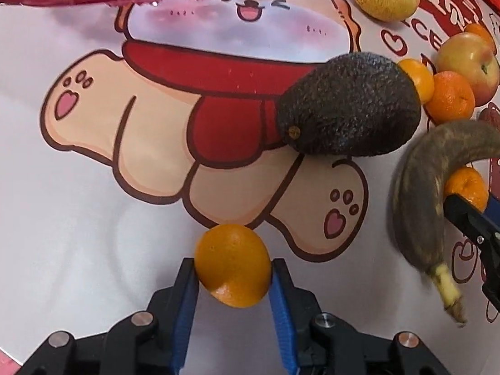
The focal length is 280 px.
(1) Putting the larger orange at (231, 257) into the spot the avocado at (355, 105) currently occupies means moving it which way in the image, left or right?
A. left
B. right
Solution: B. right
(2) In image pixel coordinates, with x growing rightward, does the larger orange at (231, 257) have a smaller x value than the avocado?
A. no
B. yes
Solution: B. yes
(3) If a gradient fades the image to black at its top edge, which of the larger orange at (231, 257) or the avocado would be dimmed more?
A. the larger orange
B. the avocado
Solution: B. the avocado
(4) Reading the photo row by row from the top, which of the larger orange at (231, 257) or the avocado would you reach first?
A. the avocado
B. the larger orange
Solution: A. the avocado
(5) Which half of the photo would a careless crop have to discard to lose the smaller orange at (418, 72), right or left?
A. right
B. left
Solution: A. right
